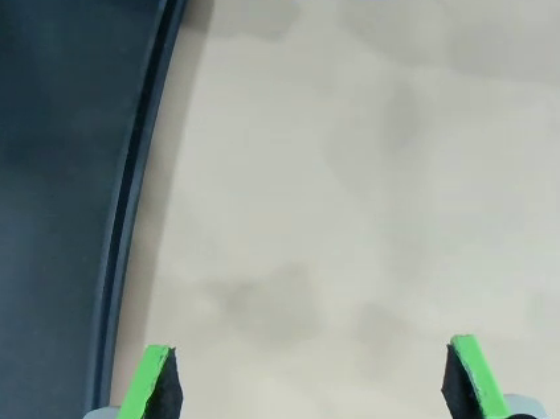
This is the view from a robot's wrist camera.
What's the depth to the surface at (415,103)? 24.8 centimetres.
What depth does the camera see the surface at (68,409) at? 24.3 centimetres.
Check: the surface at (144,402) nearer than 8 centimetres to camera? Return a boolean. False
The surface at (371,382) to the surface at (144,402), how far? 16.6 centimetres.
